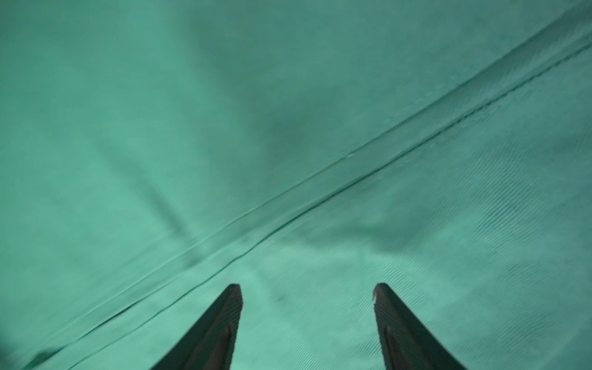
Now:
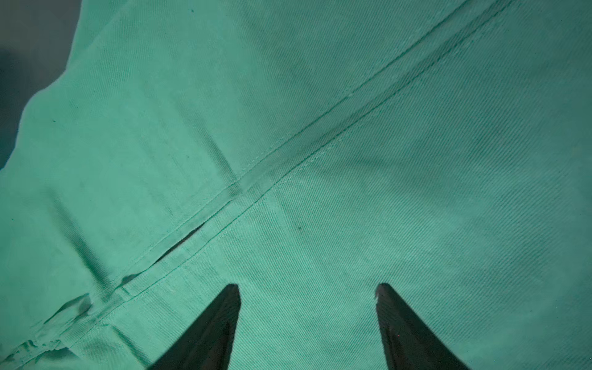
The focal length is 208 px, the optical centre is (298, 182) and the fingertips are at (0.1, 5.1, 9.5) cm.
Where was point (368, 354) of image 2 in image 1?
out of view
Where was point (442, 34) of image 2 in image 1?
[469, 94]
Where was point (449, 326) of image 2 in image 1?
out of view
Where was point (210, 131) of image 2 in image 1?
[156, 183]
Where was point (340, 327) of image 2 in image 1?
out of view
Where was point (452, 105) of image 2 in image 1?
[468, 173]
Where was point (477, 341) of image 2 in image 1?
out of view
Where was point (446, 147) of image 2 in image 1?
[457, 217]
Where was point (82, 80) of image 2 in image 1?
out of view
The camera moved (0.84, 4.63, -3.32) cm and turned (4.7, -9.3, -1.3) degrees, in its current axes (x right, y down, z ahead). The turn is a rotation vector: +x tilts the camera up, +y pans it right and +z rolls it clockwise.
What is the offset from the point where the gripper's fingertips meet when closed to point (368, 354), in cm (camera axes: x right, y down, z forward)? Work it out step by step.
Same point in image 1: out of view, so can't triangulate
Estimated depth ≈ 16.4 cm
Right of the camera ≈ 5.6 cm
Down from the camera ≈ 12.7 cm
Offset = (right, down, depth) − fingertips = (5.6, 12.7, 16.4) − (0.1, 5.1, 9.5) = (5.5, 7.6, 6.9) cm
Is that point where the fingertips would close? no
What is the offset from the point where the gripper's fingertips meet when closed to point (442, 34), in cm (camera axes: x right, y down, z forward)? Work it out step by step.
Same point in image 1: (469, 94)
Lens distortion: small
With the camera's turn undone = (469, 94) rotated by (-4.7, 9.3, 1.3) degrees = (530, 105)
Shift in x = 530 − 442 = 88 px
Pixels from centre = 530 − 298 = 232 px
Depth = (focal length × move right − pixels from centre × move ahead) / shift = (208 × 0.84 − 232 × (-3.32)) / 88 = (174.72 − (-770.24)) / 88 = 944.96 / 88 = 10.7 cm
Right of the camera ≈ 7.5 cm
Down from the camera ≈ -7.1 cm
Offset = (right, down, depth) − fingertips = (7.5, -7.1, 10.7) − (0.1, 5.1, 9.5) = (7.4, -12.2, 1.2) cm
Is that point where the fingertips would close? no
